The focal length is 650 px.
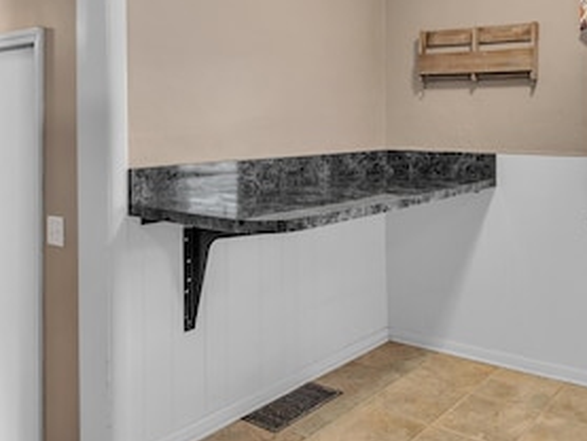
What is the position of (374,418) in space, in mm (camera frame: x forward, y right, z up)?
(2859, 355, -820)

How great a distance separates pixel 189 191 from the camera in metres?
2.65

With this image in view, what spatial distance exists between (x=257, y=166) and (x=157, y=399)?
985mm

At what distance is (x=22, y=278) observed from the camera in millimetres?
3068

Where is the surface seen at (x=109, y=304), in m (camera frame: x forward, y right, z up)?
(2.50, -0.63, -0.28)

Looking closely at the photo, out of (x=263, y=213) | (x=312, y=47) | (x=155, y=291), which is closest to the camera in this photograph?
(x=263, y=213)

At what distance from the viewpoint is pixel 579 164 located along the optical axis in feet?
9.30

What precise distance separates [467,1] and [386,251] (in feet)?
4.73

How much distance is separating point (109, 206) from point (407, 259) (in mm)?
1731

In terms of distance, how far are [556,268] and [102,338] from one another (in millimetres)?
1959

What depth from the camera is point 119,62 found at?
7.86 ft

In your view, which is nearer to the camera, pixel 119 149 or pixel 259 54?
pixel 119 149

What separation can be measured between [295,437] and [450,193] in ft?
3.80

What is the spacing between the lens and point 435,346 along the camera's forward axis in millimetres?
3531

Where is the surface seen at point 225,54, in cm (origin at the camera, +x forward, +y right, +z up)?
(275, -27, 70)

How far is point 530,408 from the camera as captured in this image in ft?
9.27

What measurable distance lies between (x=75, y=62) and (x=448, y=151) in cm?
180

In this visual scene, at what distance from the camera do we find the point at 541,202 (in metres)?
2.99

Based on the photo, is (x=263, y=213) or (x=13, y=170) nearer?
(x=263, y=213)

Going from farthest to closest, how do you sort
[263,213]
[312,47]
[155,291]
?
[312,47] → [155,291] → [263,213]

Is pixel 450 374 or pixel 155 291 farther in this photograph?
pixel 450 374

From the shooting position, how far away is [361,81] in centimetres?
344

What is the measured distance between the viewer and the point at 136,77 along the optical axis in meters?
2.45
